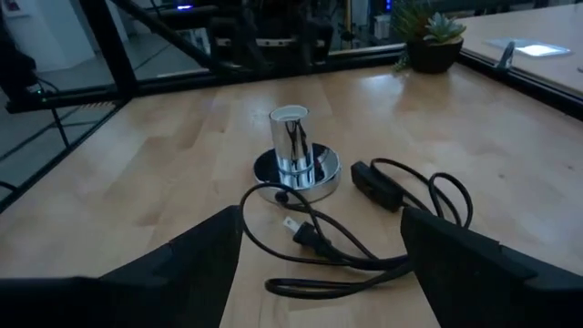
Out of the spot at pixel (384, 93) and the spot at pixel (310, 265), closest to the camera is the spot at pixel (310, 265).
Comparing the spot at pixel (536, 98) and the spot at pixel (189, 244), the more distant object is the spot at pixel (536, 98).
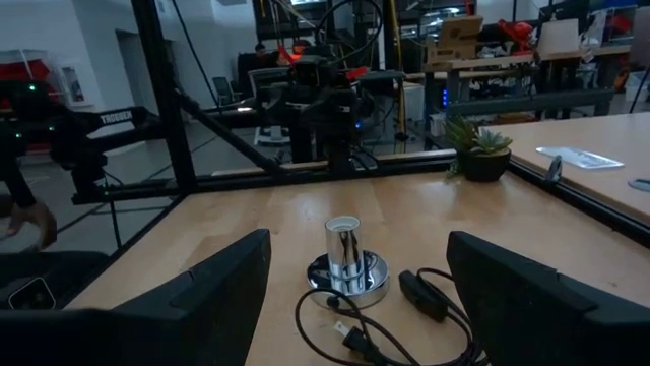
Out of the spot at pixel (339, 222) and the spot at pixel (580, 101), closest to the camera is the spot at pixel (339, 222).
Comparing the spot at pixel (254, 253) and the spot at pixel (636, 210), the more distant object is the spot at pixel (636, 210).
